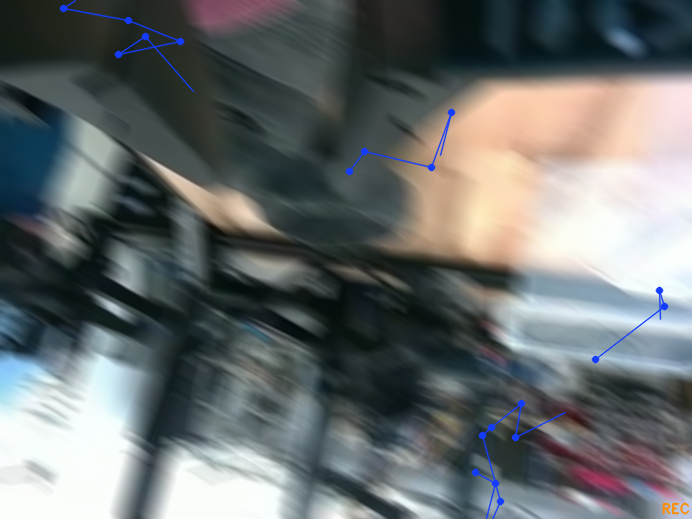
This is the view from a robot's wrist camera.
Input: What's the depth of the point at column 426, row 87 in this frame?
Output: 6 centimetres
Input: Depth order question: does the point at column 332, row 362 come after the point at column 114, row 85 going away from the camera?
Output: yep
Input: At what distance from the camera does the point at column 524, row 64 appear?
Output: 4 centimetres
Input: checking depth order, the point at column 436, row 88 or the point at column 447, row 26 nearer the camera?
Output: the point at column 447, row 26
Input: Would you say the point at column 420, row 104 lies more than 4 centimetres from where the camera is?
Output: yep
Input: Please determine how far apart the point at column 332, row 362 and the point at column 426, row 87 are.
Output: 54 centimetres
